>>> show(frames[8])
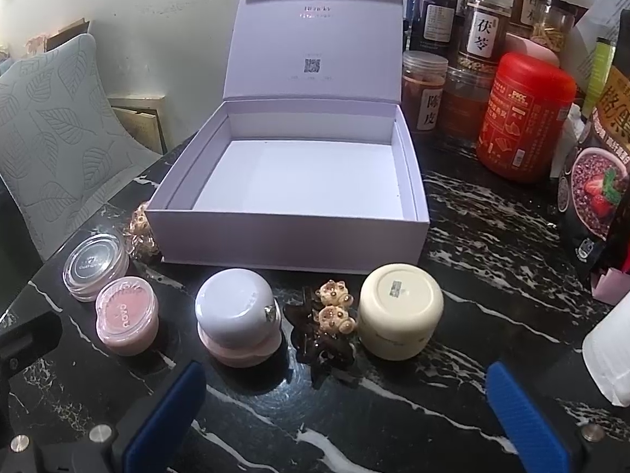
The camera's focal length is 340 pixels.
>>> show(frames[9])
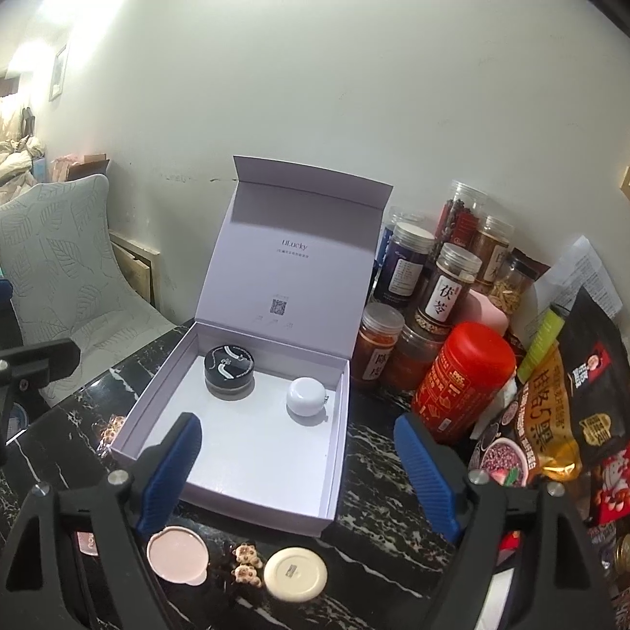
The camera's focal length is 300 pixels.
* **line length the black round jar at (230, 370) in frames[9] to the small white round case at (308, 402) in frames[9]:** 10.6 centimeters
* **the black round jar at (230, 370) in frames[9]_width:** 6.3 centimeters
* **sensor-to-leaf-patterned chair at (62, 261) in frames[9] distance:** 64.9 centimeters
